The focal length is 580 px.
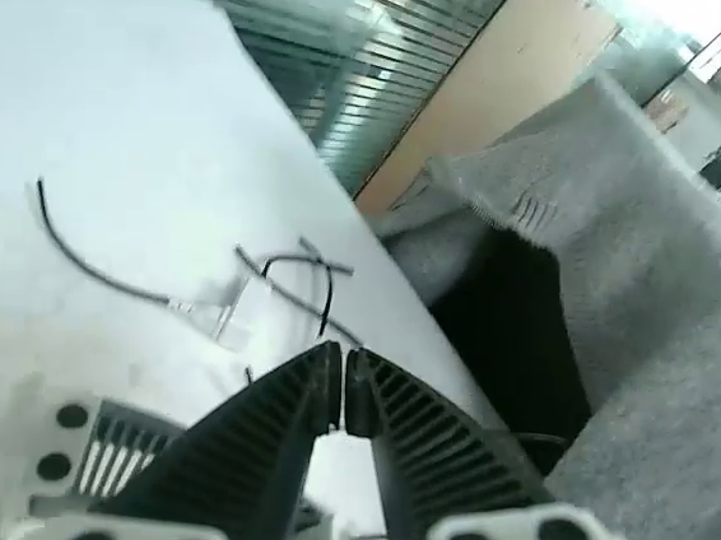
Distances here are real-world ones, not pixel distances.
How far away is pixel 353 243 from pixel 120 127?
227mm

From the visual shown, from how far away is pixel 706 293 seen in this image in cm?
33.2

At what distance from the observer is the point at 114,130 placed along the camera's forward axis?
477 millimetres

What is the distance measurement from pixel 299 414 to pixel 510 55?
1101mm

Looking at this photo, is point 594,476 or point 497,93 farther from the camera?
point 497,93

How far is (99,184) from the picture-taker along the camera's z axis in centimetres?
43.1

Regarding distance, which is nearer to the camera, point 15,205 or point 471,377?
point 15,205

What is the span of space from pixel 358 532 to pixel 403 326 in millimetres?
198

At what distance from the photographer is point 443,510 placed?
86 millimetres

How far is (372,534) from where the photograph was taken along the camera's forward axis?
14.57 inches

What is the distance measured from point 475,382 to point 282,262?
8.13 inches

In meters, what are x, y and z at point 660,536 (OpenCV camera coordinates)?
(0.164, 0.146, 0.318)

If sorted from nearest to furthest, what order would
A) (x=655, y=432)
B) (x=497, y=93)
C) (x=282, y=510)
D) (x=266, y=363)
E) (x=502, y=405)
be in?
(x=282, y=510)
(x=655, y=432)
(x=266, y=363)
(x=502, y=405)
(x=497, y=93)

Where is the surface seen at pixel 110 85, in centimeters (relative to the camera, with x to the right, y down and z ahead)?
(-22.0, -16.2, 51.0)

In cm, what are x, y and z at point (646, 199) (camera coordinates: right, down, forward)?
(18.2, -4.5, 36.9)

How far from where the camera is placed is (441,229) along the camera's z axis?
1.733ft

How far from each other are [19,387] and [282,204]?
281 millimetres

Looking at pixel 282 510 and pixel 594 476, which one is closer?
pixel 282 510

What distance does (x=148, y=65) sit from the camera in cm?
56.4

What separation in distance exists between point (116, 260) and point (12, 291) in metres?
0.068

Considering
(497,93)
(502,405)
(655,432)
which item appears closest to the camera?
(655,432)

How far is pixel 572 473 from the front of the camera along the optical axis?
349 millimetres

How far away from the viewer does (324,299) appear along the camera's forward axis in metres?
0.486
